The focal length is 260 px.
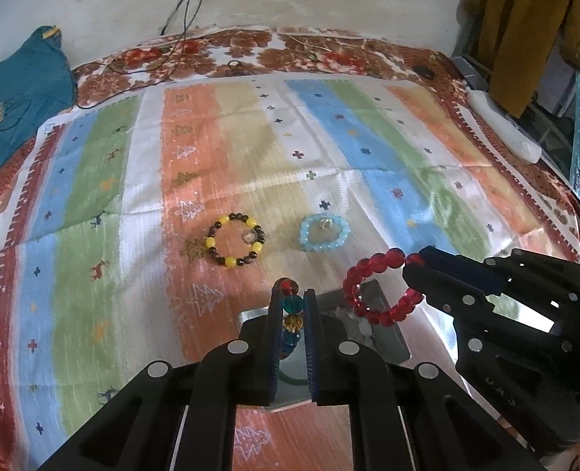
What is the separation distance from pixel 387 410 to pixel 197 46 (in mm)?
973

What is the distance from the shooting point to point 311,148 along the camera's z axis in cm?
44.4

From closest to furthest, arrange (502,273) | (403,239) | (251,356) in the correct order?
(251,356)
(502,273)
(403,239)

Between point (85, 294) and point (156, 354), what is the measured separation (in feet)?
0.434

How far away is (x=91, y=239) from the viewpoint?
0.948 feet

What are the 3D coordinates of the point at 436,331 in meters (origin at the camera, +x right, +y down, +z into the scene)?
(0.178, 0.116, 0.263)

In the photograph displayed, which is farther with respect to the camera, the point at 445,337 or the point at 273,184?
the point at 273,184

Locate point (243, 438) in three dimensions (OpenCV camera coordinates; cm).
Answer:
(-4.6, 19.9, 19.3)

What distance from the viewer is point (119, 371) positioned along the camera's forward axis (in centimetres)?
20.5

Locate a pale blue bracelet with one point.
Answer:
(324, 233)

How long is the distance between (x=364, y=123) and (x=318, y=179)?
25.3 cm

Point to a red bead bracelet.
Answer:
(372, 291)

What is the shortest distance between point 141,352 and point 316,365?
0.244m

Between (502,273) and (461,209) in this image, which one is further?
(461,209)

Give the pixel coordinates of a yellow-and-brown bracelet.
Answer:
[236,240]

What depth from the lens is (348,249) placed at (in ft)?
1.111

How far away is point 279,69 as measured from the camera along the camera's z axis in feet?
2.162

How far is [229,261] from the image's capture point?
12.10 inches

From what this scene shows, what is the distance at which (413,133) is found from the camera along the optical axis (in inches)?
21.93

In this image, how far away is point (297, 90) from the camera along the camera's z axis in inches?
23.02

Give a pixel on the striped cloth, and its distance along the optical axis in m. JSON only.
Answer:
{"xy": [246, 148], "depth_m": 0.427}
